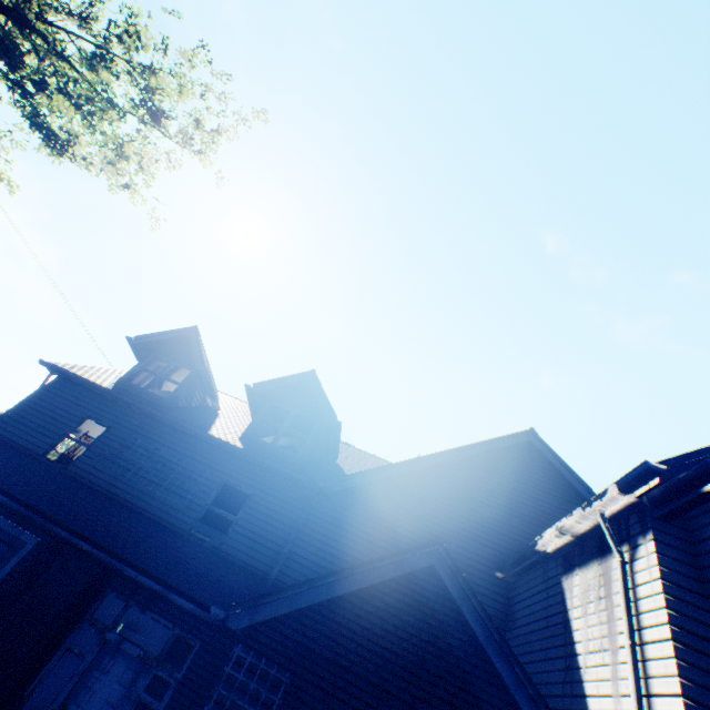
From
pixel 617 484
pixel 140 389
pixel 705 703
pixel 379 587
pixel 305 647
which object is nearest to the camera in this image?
pixel 705 703

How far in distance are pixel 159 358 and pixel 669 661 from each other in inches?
592

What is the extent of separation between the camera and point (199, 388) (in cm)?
1327

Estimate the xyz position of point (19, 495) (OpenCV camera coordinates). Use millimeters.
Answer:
(-7666, 3206, 8109)

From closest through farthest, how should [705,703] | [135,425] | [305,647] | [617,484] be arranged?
[705,703] < [617,484] < [305,647] < [135,425]

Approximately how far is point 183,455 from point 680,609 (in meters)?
10.8

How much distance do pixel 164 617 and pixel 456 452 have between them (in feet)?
27.3

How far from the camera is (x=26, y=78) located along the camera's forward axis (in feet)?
31.9

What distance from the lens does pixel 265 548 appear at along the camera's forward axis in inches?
349

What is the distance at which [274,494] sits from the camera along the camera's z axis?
981cm

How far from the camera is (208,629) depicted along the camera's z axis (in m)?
7.68

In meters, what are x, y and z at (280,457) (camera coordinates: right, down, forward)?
(-2.28, 3.12, 10.80)

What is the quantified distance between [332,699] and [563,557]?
15.8ft

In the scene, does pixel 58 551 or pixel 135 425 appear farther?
pixel 135 425

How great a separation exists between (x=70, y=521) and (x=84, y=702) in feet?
11.0

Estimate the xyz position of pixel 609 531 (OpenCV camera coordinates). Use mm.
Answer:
(3900, 2710, 5438)

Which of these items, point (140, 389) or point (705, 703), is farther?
point (140, 389)

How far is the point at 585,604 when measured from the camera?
5.77m

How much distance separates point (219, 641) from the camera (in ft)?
24.8

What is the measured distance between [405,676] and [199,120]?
65.8ft

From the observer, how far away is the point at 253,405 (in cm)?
1246

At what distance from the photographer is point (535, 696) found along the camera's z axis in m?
5.07

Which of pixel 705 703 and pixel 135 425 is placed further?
pixel 135 425
